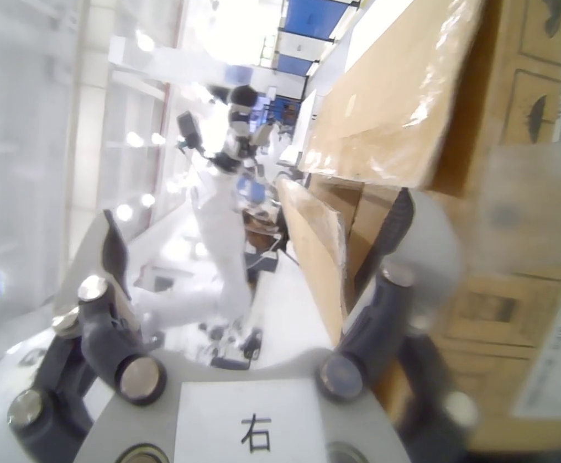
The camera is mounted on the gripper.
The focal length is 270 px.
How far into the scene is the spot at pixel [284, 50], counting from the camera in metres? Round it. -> 5.2
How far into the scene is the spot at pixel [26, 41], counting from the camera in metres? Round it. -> 2.9
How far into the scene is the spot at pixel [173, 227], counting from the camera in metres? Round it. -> 7.1
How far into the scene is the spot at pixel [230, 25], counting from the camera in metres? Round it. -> 5.2
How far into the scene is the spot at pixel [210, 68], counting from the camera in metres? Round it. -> 5.5
